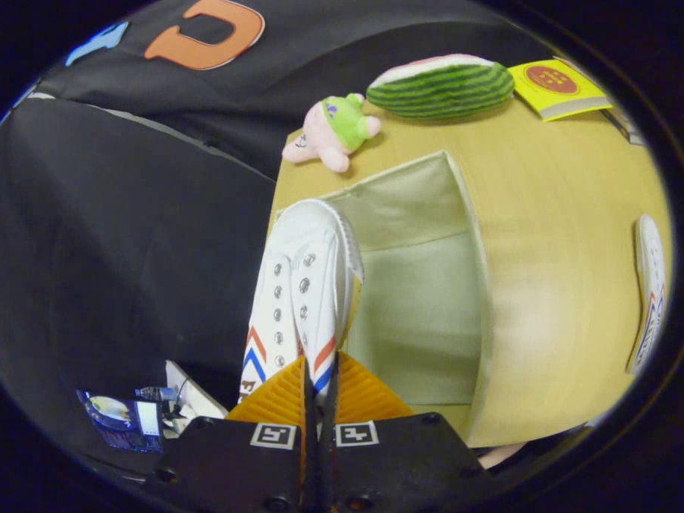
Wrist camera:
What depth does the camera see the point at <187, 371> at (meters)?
0.727
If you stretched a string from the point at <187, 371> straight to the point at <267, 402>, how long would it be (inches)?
39.1
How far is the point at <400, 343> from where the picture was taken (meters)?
0.307
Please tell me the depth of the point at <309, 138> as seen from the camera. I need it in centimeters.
45.5
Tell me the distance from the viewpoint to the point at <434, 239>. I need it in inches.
13.1
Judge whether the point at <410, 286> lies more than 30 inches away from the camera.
Nope
